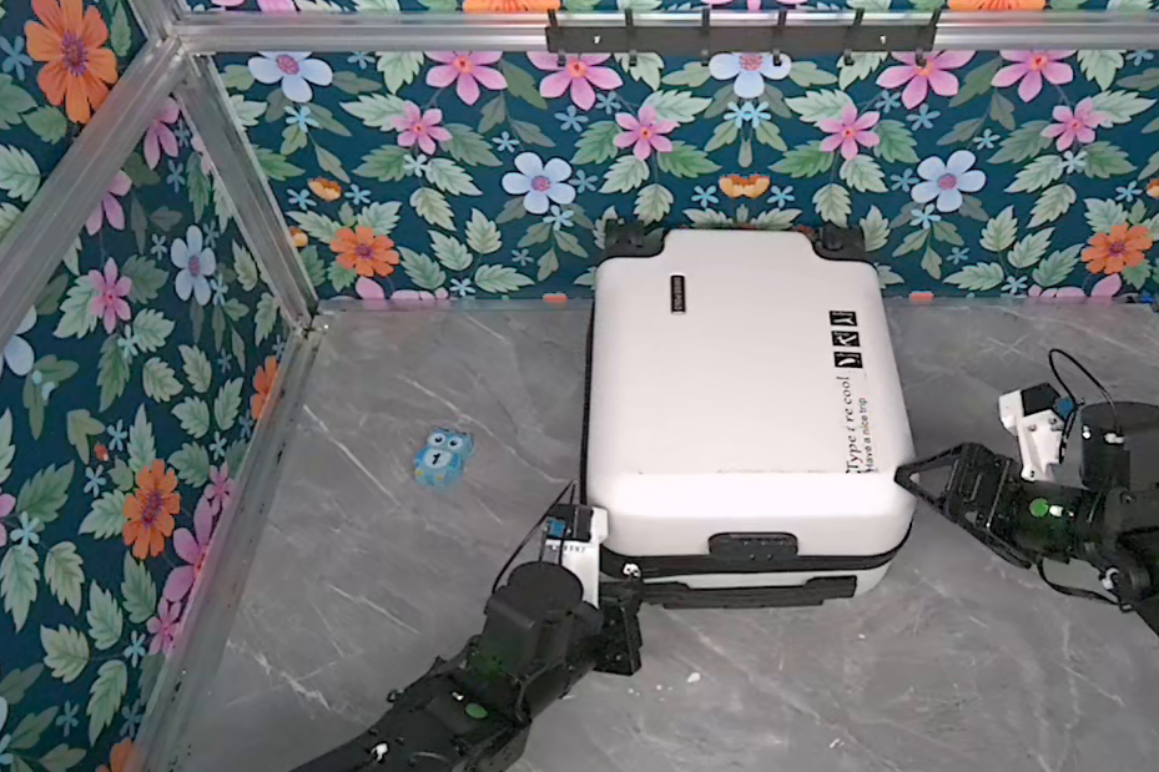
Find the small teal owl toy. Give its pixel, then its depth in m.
(442, 457), 1.050 m
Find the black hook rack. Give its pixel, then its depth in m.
(628, 38), 0.929 m
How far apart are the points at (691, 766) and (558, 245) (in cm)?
65.4
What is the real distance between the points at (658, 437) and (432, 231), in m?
0.513
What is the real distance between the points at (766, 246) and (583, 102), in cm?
26.9
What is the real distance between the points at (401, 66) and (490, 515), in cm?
50.1
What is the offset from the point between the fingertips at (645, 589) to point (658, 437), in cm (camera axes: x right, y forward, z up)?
1.3, -2.7, 14.5
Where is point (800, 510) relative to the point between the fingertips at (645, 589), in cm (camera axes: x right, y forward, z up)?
14.1, -4.8, 8.1
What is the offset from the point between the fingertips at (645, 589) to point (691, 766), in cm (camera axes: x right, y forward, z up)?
4.4, -0.8, -16.4
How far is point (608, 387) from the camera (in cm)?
87.7
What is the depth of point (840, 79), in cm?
101.2
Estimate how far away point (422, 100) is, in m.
1.021
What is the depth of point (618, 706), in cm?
88.7
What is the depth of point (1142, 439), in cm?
64.9
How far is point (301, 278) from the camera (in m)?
1.218
